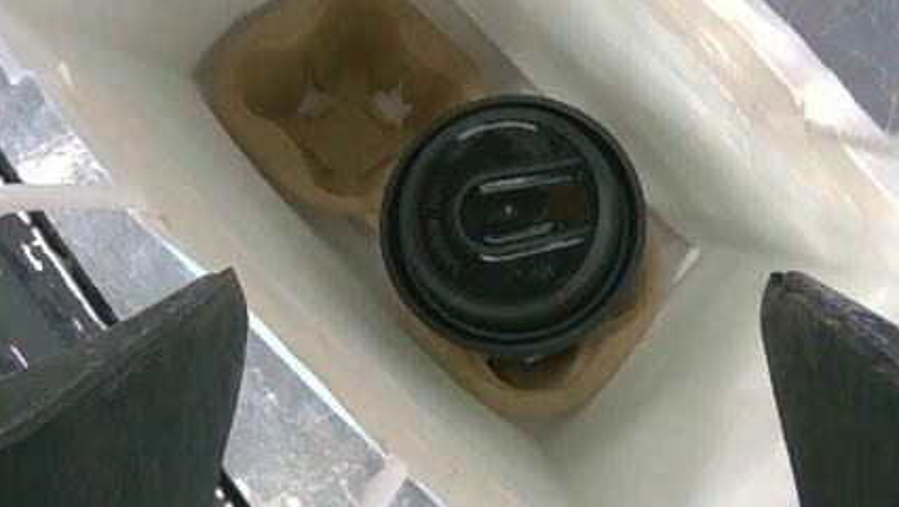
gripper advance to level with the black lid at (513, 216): 101mm.
